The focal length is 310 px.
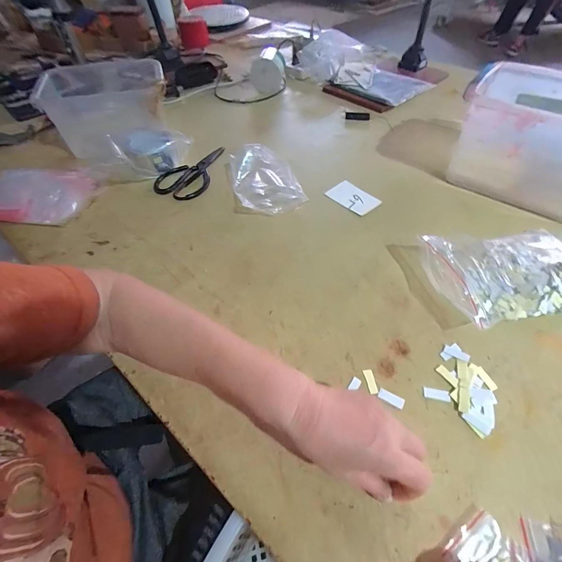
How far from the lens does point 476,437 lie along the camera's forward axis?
1.101ft

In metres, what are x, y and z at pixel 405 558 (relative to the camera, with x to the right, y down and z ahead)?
(0.110, 0.244, 0.275)

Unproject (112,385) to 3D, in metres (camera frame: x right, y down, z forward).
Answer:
(-0.301, 0.187, 0.560)

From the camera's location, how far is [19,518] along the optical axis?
25.1 centimetres

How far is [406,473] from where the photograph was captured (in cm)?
25.6

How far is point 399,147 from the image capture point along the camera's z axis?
2.307 ft

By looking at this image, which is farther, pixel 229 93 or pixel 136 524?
pixel 229 93

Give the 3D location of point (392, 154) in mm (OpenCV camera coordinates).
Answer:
(242, -275, 681)

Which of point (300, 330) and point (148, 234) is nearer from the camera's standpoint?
point (300, 330)

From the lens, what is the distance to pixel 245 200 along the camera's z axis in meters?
0.564

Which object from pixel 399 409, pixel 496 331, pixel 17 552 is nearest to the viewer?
pixel 17 552

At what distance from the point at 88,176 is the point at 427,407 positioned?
0.650 meters

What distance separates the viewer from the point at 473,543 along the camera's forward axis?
0.902 feet

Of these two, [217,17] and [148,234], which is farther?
[217,17]

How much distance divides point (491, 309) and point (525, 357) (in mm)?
69

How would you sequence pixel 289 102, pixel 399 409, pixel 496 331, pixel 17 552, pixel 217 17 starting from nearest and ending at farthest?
pixel 17 552
pixel 399 409
pixel 496 331
pixel 289 102
pixel 217 17

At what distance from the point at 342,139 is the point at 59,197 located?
0.591 meters

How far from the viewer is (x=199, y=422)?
13.47 inches

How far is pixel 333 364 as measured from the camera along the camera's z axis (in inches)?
15.27

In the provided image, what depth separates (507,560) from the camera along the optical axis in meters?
0.267

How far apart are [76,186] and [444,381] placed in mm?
645

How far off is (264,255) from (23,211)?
40.6cm

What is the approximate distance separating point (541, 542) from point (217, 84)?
1121mm
